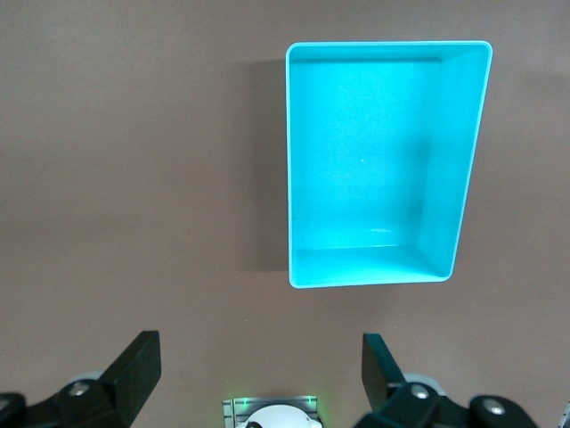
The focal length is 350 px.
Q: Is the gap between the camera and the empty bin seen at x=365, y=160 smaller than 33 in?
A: Yes
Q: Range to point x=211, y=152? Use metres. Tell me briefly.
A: In this image, the depth of point x=211, y=152 is roughly 0.521 m.
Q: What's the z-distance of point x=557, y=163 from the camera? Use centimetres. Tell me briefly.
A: Point x=557, y=163 is at a depth of 55.9 cm.
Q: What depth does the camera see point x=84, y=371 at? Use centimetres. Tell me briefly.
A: The z-distance from the camera to point x=84, y=371 is 65.4 cm.
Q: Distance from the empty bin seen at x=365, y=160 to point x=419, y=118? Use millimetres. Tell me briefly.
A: distance from point x=419, y=118 to the empty bin seen at x=365, y=160 is roughly 101 mm
